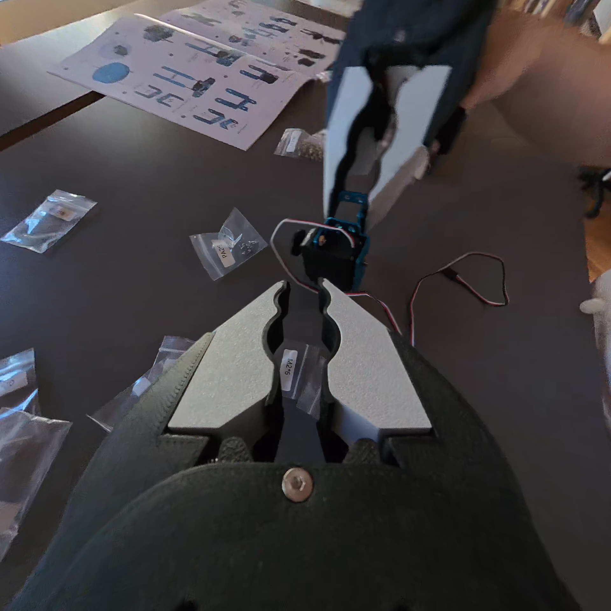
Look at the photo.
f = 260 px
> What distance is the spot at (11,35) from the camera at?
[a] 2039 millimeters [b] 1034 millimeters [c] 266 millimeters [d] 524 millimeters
[a]
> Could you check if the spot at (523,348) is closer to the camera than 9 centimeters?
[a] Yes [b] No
[b]
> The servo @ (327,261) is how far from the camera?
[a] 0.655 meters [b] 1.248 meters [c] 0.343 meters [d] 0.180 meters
[d]
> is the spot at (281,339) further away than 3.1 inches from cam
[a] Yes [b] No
[a]
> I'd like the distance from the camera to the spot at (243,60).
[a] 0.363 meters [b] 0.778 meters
[a]
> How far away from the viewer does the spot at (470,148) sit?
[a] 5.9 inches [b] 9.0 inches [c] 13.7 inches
[c]
